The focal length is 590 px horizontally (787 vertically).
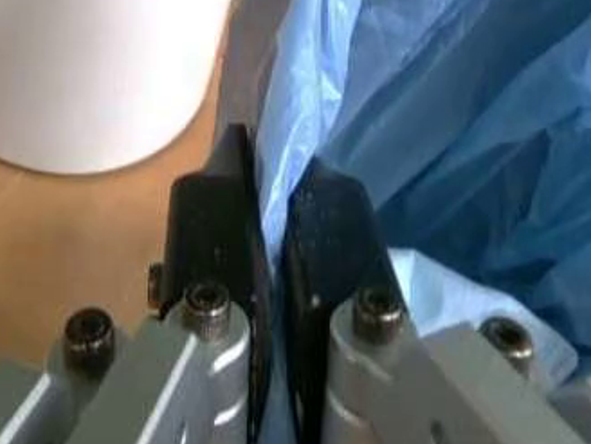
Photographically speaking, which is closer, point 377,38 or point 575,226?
point 377,38

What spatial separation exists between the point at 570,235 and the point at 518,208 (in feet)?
0.066

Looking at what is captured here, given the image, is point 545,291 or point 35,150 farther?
point 35,150

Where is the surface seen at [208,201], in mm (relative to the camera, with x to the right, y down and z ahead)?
(-17, -3, 113)

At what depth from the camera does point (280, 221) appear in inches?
4.53

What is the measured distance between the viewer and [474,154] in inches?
9.01

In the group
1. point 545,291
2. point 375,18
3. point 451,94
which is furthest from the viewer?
point 545,291

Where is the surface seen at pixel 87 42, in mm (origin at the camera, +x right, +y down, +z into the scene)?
(-169, -109, 447)

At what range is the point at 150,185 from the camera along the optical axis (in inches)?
22.65

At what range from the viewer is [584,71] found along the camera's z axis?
0.672 feet

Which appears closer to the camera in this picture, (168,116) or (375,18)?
(375,18)

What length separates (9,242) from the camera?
0.493 m

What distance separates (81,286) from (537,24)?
0.414 meters

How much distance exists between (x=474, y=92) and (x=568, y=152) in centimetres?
3.9

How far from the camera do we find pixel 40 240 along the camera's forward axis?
0.505 meters

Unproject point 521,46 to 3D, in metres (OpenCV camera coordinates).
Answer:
(0.075, -0.045, 0.206)

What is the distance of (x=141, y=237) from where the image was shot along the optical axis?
1.793 ft

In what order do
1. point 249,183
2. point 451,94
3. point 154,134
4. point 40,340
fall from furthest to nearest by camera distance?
1. point 154,134
2. point 40,340
3. point 451,94
4. point 249,183

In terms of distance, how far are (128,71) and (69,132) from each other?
0.245 ft

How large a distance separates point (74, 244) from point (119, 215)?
5.0 centimetres

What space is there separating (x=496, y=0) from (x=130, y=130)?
409 mm

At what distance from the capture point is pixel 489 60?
206 millimetres

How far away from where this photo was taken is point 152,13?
0.457 meters
